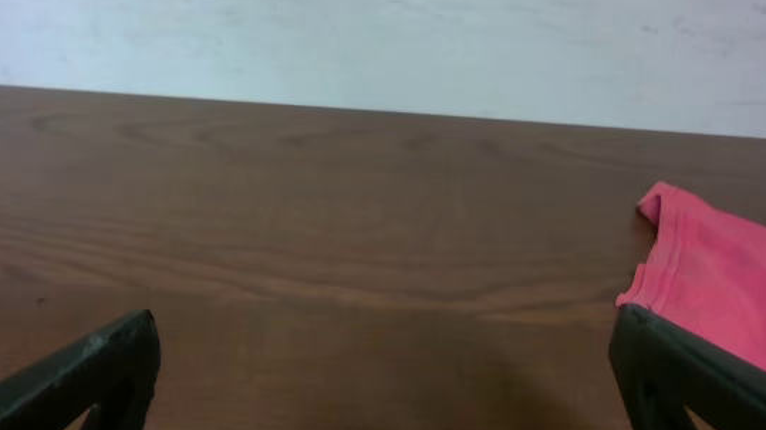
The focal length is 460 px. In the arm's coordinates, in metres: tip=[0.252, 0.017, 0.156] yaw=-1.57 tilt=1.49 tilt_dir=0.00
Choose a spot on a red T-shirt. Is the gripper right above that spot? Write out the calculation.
Red T-shirt: at (726, 278)
Spot straight below the gripper: below the picture
Offset right in the picture ~ 0.267 m
Offset up in the picture ~ 0.204 m
Picture right, in the arm's axes = (cos(yaw), sin(yaw)) = (cos(-1.57), sin(-1.57)) = (0.001, -1.000)
Picture up, in the arm's axes = (-sin(yaw), cos(yaw)) = (1.000, 0.001)
Move = offset right * picture right + offset up * picture up = 0.267 * (0.001, -1.000) + 0.204 * (1.000, 0.001) = (0.204, -0.267) m
New position = tip + move = (0.252, 0.017) + (0.204, -0.267) = (0.456, -0.250) m
Distance to move = sqrt(0.204**2 + (-0.267)**2) = 0.336 m
Lined up (within 0.02 m)? 0.336 >= 0.02, so no
